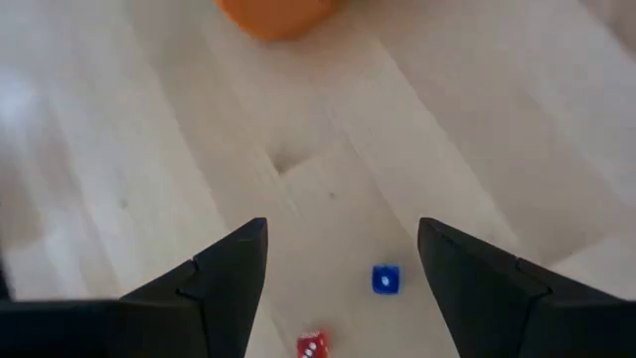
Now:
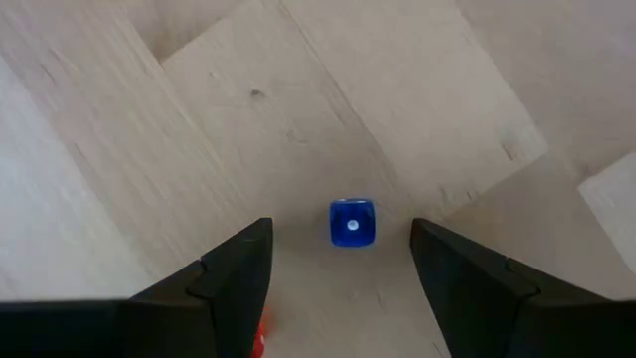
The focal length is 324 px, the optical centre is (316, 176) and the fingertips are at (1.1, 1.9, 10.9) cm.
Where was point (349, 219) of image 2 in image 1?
[382, 276]
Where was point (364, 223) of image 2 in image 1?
[392, 279]
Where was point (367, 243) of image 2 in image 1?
[394, 291]
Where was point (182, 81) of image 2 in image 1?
[291, 186]
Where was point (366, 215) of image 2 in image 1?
[393, 274]
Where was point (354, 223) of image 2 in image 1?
[385, 278]
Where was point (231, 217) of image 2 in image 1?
[305, 273]
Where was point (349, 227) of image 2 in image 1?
[382, 281]
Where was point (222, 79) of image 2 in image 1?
[313, 185]
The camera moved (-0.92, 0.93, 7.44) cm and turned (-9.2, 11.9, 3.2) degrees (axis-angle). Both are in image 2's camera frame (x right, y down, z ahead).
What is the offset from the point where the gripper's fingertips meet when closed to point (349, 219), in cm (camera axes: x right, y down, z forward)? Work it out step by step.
Match in image 1: (382, 276)
Lens distortion: small
Without the rotation = (382, 276) rotated by (9.2, -11.9, -3.2) degrees = (316, 218)
Disparity in x = 316 − 349 = -33 px
Pixels from centre = 316 − 316 = 0 px
Depth = (focal length × move right − pixels from centre × move ahead) ÷ disparity = (324 × (-0.92) − 0 × 7.44) ÷ (-33) = (-298.08 − 0) ÷ (-33) = -298.08 ÷ (-33) = 9.0 cm
Right of the camera = (x − centre x) × depth ÷ focal length = (349 − 316) × 9.0 ÷ 324 = 0.9 cm
Down from the camera = (y − centre y) × depth ÷ focal length = (219 − 176) × 9.0 ÷ 324 = 1.2 cm
Offset = (right, down, depth) − fingertips = (0.9, 1.2, 9.0) − (1.1, 1.9, 10.9) = (-0.2, -0.7, -1.9) cm
Between the fingers? maybe
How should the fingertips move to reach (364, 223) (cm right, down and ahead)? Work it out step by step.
Match in image 1: (392, 279)
Lens distortion: small
Without the rotation = (392, 279) rotated by (9.2, -11.9, -3.2) degrees = (326, 220)
Disparity in x = 326 − 364 = -38 px
Pixels from centre = 326 − 316 = 10 px
Depth = (focal length × move right − pixels from centre × move ahead) ÷ disparity = (324 × (-0.92) − 10 × 7.44) ÷ (-38) = (-298.08 − 74.4) ÷ (-38) = -372.48 ÷ (-38) = 9.8 cm
Right of the camera = (x − centre x) × depth ÷ focal length = (364 − 316) × 9.8 ÷ 324 = 1.5 cm
Down from the camera = (y − centre y) × depth ÷ focal length = (223 − 176) × 9.8 ÷ 324 = 1.4 cm
Offset = (right, down, depth) − fingertips = (1.5, 1.4, 9.8) − (1.1, 1.9, 10.9) = (0.4, -0.5, -1.1) cm
Between the fingers? yes
